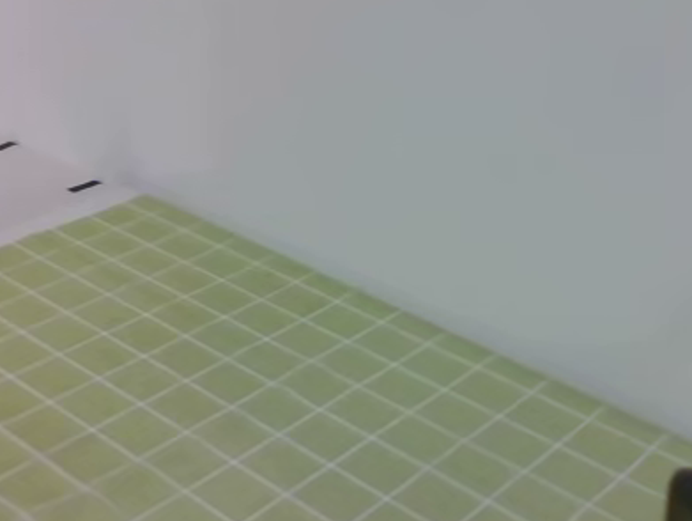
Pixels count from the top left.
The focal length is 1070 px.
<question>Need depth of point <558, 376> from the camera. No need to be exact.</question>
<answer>~77cm.</answer>
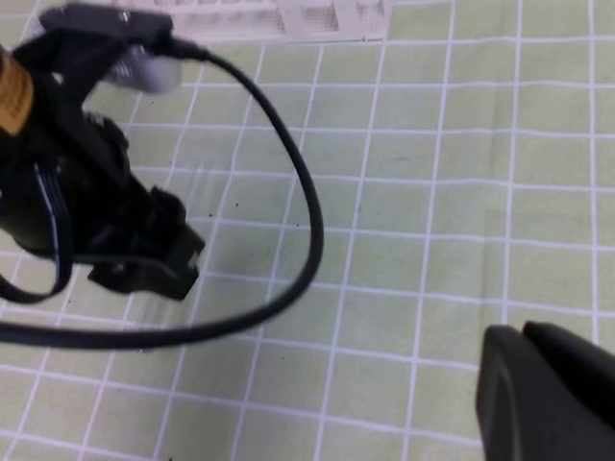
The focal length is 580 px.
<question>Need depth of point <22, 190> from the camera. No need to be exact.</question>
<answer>~22cm.</answer>
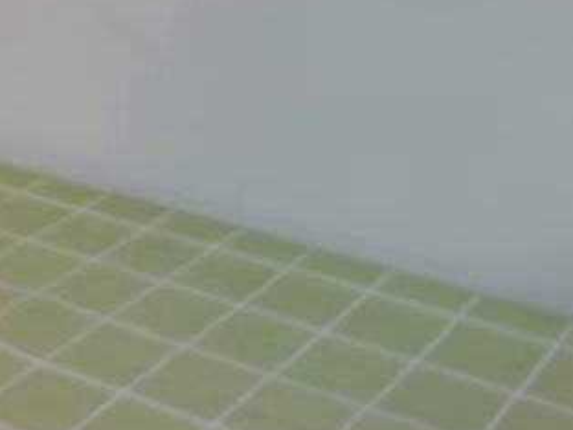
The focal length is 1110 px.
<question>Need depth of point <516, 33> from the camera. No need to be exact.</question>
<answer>~46cm.</answer>
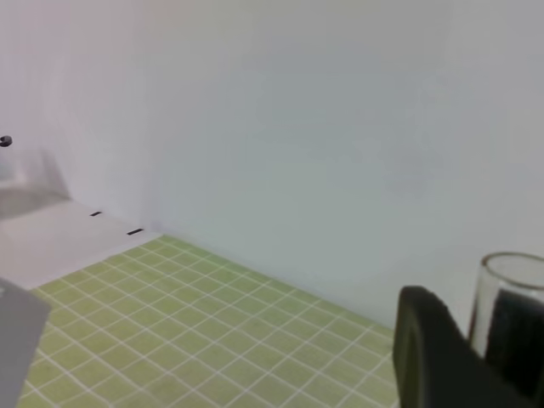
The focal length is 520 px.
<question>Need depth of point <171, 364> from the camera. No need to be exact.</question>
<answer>~65cm.</answer>
